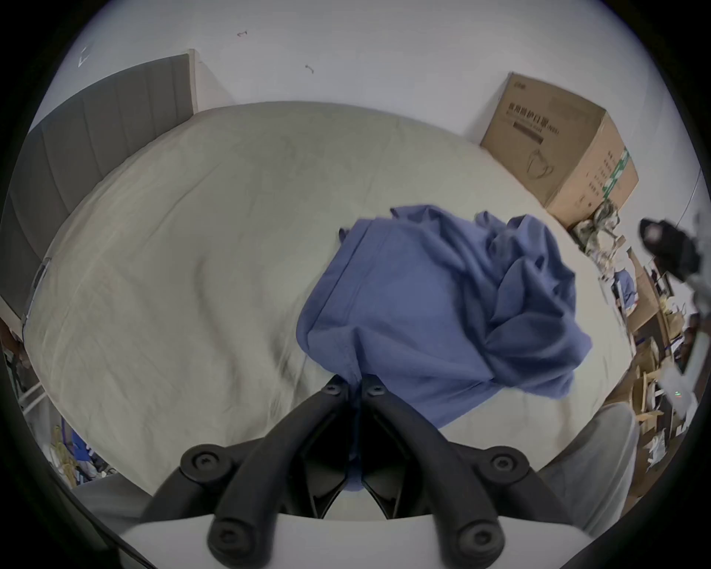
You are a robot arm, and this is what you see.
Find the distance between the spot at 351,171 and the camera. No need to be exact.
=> 0.30 metres.
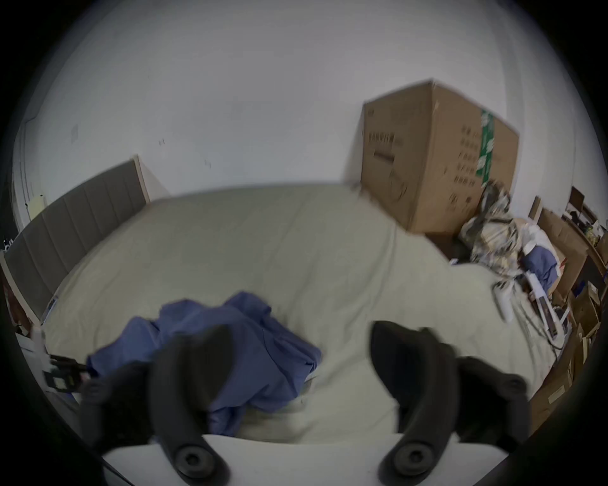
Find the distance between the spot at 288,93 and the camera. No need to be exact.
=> 0.73 metres.
